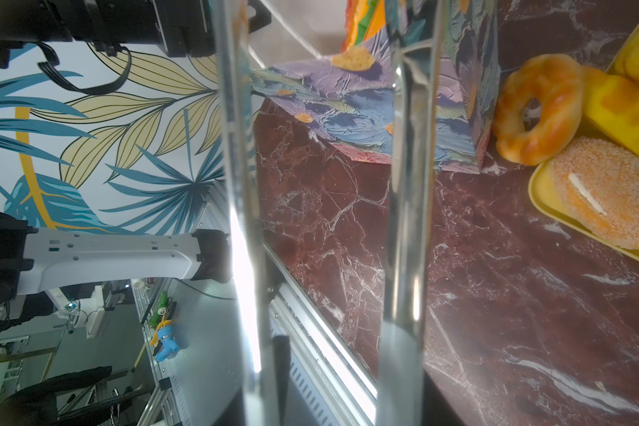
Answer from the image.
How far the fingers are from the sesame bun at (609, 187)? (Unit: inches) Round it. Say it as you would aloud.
Eleven inches.
